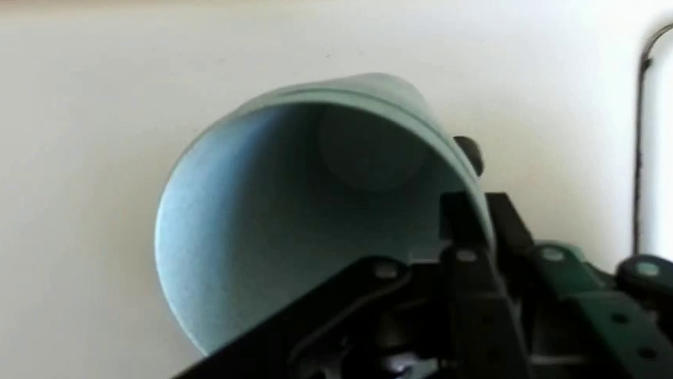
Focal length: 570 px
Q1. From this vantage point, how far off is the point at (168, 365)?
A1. The point at (168, 365) sits about 0.390 metres away.

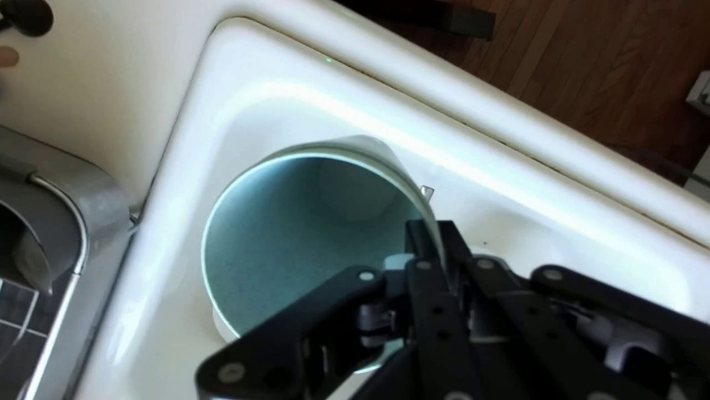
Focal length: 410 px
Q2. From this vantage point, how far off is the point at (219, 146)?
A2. The point at (219, 146) sits about 0.393 metres away.

